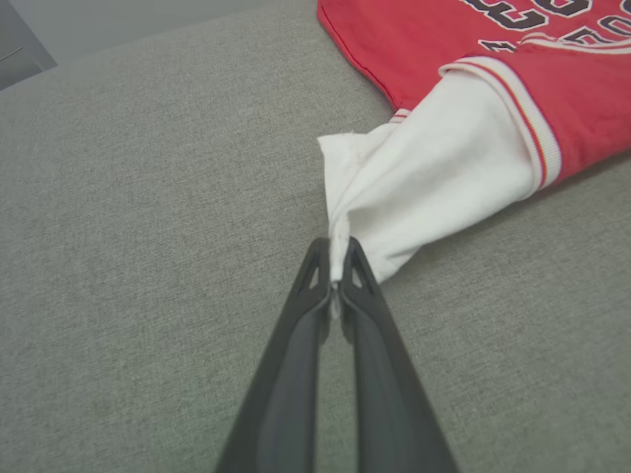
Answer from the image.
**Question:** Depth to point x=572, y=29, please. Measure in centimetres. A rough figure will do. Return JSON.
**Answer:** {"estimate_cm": 22}

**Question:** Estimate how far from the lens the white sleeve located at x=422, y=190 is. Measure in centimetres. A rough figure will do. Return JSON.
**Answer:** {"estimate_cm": 13}

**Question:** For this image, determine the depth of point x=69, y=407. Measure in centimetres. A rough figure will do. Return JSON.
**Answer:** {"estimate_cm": 14}

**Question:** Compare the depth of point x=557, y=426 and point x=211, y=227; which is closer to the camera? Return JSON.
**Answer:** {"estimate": "point x=557, y=426"}

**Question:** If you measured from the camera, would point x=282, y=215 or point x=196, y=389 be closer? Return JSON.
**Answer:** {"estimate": "point x=196, y=389"}

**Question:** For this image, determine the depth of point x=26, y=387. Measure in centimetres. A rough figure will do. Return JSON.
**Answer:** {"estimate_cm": 14}

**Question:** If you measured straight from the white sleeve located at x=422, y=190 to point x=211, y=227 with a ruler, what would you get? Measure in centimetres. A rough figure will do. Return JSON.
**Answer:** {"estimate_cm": 11}

